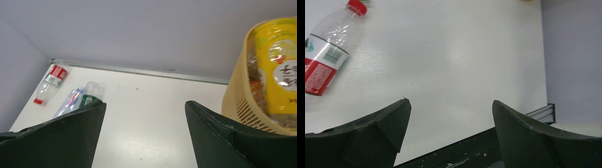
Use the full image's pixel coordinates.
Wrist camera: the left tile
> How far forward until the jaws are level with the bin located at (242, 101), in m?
0.085 meters more.
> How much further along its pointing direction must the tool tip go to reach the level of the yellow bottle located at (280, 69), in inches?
Something like 4.0 inches.
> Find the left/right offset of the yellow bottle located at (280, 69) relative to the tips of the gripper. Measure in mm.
Just about 233 millimeters to the right.
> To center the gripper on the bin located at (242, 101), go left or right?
The bin located at (242, 101)? right.
